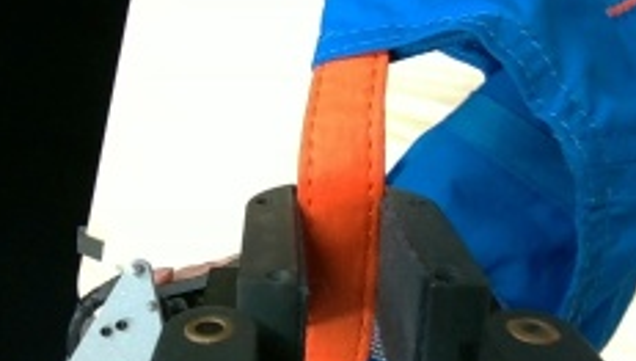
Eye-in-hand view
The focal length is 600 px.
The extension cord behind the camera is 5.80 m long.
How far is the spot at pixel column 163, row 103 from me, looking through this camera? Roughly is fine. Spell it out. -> fifty-four centimetres
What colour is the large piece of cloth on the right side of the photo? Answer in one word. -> Blue
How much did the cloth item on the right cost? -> I can't tell its price from the photo.
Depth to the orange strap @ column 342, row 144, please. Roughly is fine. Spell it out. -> eleven centimetres
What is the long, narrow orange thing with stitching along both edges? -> It is a fabric strap.
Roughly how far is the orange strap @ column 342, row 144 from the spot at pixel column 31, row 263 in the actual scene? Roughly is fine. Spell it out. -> one hundred thirty-seven centimetres
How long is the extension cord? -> 5.80 m
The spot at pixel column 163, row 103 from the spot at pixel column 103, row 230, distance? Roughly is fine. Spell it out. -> fifteen centimetres
